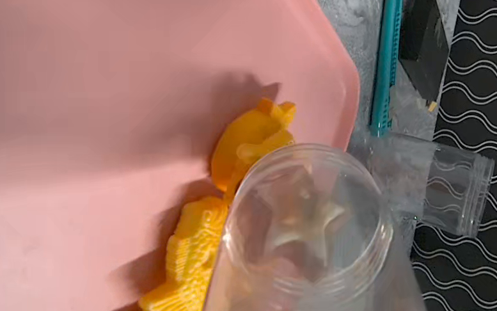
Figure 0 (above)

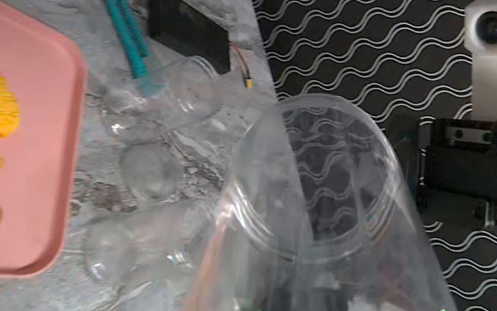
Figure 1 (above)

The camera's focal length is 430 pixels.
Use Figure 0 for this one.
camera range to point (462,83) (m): 0.692
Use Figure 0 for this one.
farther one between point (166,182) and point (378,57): point (378,57)
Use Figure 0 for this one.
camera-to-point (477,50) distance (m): 0.670
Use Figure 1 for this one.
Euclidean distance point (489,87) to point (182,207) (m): 0.404
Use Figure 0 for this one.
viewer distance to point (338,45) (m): 0.276
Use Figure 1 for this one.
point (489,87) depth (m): 0.262
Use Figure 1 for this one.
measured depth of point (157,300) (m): 0.510
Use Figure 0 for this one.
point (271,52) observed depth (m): 0.230
